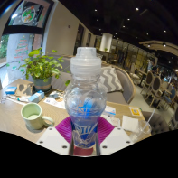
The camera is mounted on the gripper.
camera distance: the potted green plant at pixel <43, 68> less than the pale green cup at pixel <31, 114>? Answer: No
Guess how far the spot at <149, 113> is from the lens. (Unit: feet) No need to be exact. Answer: 2 ft
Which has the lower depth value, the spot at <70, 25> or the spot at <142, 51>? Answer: The spot at <70, 25>
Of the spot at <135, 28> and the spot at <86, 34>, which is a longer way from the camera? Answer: The spot at <86, 34>
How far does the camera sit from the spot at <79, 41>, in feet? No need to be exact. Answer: 11 ft
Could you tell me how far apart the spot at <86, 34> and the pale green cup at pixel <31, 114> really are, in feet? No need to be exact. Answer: 16 ft
